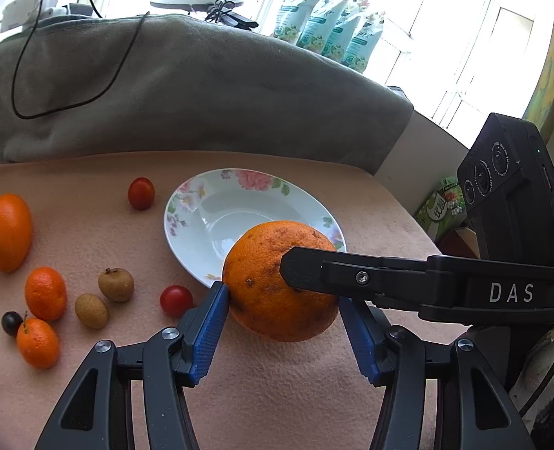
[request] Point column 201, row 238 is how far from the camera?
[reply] 8.5 in
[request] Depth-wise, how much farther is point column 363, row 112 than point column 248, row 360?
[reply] 8.2 in
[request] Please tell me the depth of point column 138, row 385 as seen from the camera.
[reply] 4.5 in
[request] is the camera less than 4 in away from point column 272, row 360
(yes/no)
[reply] no
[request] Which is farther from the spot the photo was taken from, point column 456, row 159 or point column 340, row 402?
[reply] point column 456, row 159
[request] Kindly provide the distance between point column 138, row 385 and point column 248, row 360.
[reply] 3.3 in
